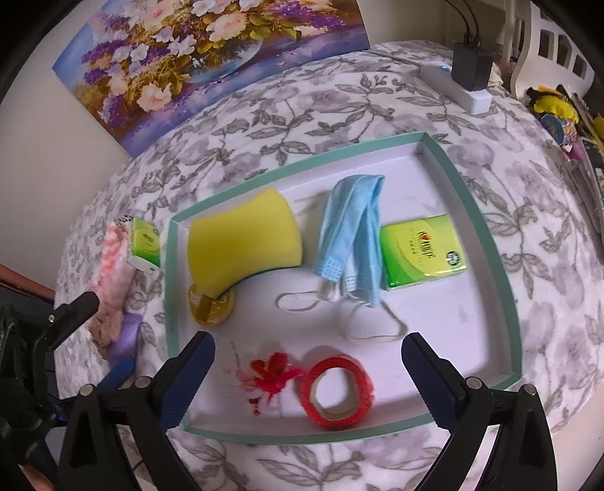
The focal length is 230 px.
Taking depth into account, what's the distance between the sponge at pixel (243, 232) and the spot at (320, 181) (millimeters)?
~95 millimetres
What distance is the sponge at pixel (243, 232) from the camera at (millimeters)?
~180 millimetres
At what distance from the camera does the spot at (315, 76) appear (millimeters)?
~295 millimetres
what is distance of the spot at (167, 175) to the camera
Measure in millimeters.
~311 millimetres
what is distance of the spot at (185, 305) to the camera
Measure in millimeters.
~222 millimetres
